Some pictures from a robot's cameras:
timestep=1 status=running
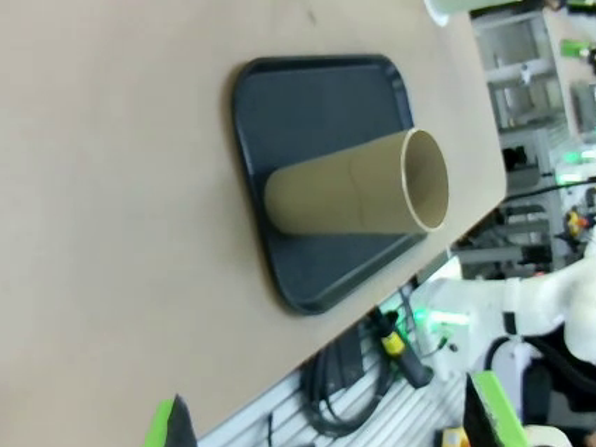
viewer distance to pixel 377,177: 38.8 cm.
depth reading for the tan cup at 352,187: 40.7 cm.
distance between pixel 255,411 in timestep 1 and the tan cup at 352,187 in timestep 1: 38.6 cm.
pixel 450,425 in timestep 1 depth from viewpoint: 106.4 cm.
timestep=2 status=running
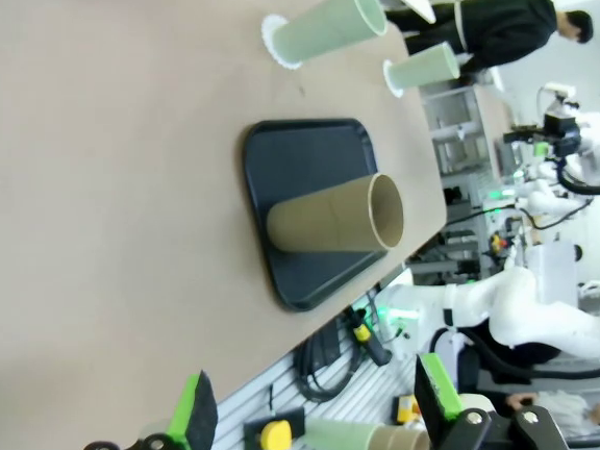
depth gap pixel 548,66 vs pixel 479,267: 95.6 cm.
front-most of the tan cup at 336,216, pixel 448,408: Pixel 448,408.
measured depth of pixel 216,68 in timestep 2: 45.0 cm.
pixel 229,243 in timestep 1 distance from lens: 45.2 cm.
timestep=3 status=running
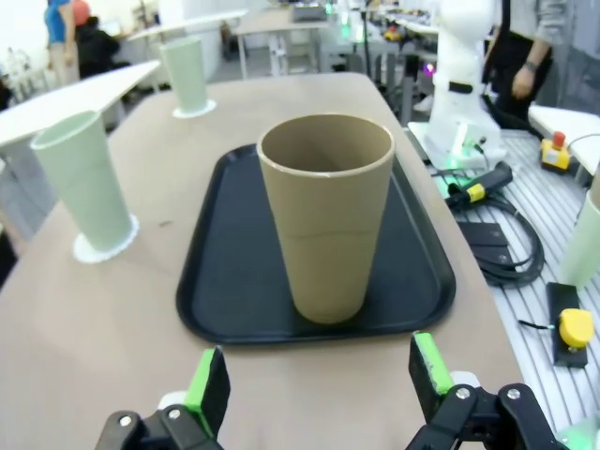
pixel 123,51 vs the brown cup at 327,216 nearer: The brown cup at 327,216.
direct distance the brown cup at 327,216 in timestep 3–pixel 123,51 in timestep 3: 409.3 cm.
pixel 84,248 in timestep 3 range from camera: 38.6 cm.
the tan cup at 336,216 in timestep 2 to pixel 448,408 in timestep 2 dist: 31.4 cm.
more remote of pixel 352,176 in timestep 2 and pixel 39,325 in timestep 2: Pixel 352,176 in timestep 2.
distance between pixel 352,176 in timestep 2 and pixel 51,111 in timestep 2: 49.4 cm.
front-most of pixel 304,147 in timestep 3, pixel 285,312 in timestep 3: Pixel 304,147 in timestep 3.
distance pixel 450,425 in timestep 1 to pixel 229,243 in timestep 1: 85.5 cm.
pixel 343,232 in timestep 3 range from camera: 20.6 cm.
